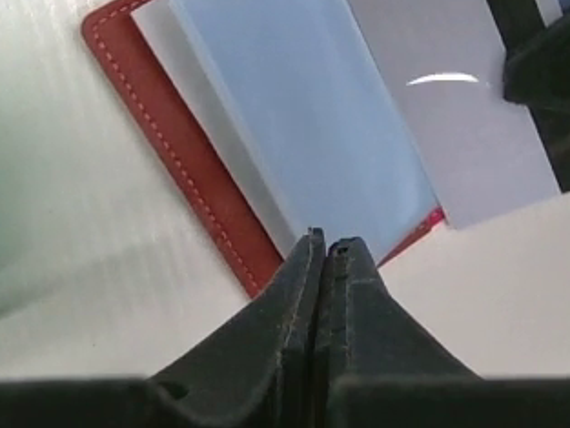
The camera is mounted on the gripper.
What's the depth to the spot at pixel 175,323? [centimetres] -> 20.8 centimetres
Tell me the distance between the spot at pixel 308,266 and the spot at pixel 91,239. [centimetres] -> 9.2 centimetres
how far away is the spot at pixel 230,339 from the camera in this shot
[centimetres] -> 9.2 centimetres
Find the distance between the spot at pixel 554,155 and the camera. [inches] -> 8.1 inches
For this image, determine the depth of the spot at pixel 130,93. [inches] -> 7.4 inches
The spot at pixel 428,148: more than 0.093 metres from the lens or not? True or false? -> true
